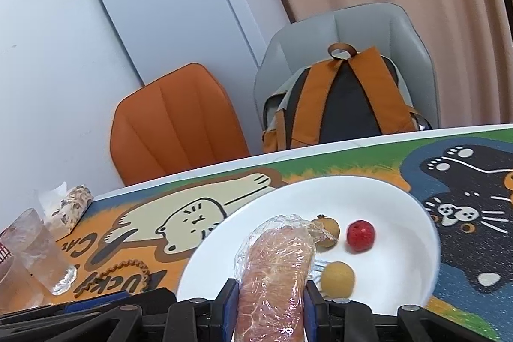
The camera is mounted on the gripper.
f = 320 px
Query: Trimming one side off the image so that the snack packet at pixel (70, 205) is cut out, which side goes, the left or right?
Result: left
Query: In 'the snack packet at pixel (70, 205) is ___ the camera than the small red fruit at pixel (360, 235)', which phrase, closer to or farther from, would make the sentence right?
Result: farther from
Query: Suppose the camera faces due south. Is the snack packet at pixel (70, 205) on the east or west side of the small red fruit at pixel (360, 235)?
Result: east
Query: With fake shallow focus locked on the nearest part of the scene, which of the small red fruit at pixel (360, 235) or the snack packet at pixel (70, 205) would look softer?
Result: the snack packet
